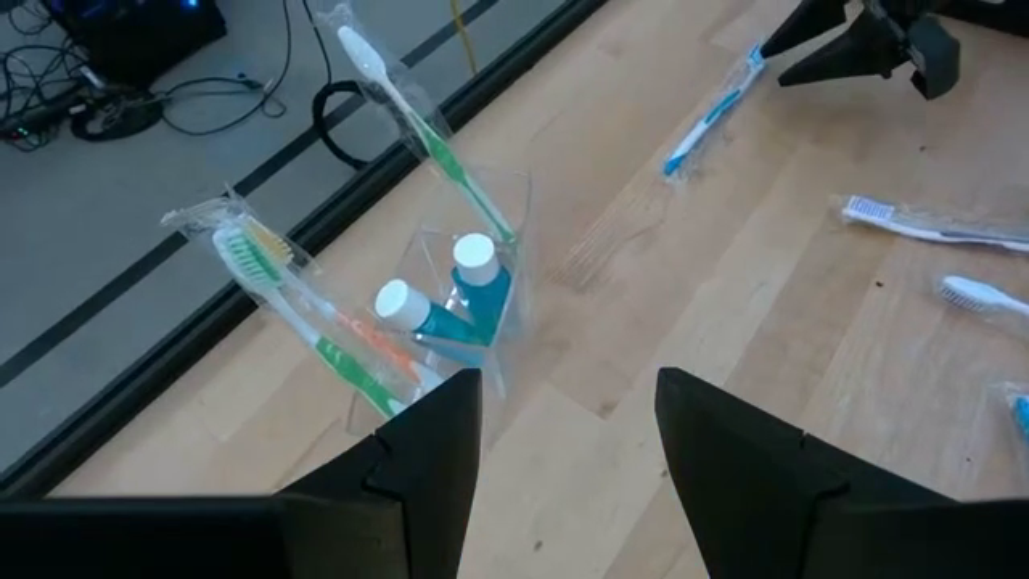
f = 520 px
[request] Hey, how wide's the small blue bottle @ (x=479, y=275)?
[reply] It measures about 2.8 cm.
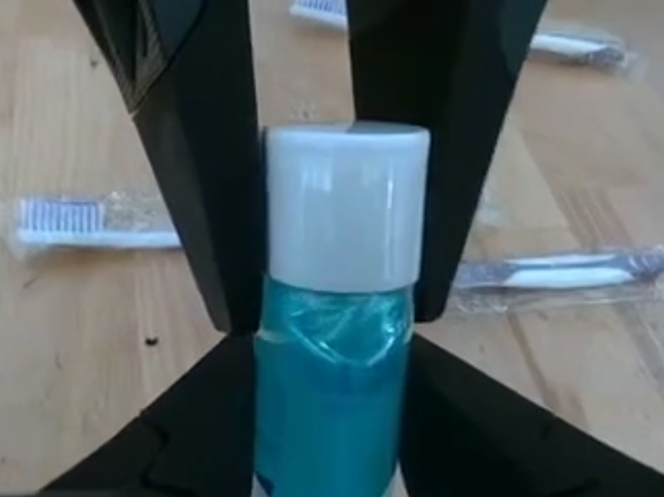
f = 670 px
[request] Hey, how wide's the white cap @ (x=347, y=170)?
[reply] It measures about 1.9 cm.
